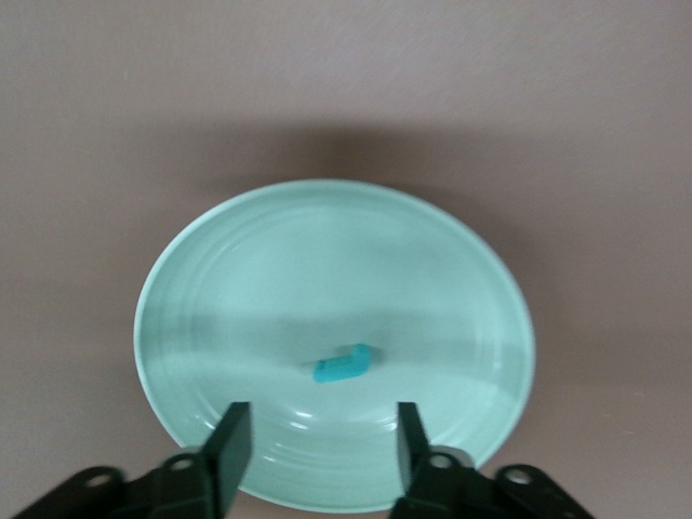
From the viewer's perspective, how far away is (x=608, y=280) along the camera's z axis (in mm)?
212

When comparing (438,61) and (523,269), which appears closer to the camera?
(438,61)

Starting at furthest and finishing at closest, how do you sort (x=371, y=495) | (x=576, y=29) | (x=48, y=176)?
1. (x=371, y=495)
2. (x=48, y=176)
3. (x=576, y=29)

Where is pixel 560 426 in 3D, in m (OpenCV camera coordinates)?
(0.126, 0.097, 0.249)

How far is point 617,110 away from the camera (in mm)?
182

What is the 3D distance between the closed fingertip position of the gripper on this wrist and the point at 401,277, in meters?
0.08

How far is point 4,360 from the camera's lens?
24.7cm

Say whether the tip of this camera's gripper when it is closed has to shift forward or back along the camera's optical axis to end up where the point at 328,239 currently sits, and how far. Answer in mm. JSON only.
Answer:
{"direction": "forward", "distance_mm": 40}

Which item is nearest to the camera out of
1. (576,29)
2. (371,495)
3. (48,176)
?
(576,29)

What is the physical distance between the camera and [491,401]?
222 mm

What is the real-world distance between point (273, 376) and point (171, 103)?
0.15 m

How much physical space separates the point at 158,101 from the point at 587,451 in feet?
1.01

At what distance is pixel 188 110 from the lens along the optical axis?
18.9cm

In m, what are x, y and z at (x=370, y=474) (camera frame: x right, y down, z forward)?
(0.013, 0.126, 0.251)

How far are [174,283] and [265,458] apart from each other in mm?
123

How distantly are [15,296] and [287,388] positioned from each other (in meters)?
0.16

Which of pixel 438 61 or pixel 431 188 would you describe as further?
pixel 431 188

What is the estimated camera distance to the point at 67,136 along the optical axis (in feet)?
0.64

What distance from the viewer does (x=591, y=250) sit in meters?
0.21

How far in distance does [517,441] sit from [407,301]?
12.2cm

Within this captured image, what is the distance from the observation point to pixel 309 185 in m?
0.17

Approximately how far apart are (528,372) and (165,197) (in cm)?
19.6

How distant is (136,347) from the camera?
206 mm

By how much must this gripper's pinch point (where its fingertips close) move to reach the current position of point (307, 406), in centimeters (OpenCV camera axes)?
(-1.4, 2.0, 8.0)

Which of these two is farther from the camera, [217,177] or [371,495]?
[371,495]

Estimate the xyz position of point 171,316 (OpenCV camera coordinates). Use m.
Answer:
(-0.091, 0.027, 0.213)

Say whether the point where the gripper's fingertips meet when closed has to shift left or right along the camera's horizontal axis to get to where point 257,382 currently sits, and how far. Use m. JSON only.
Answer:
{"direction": "left", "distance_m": 0.042}
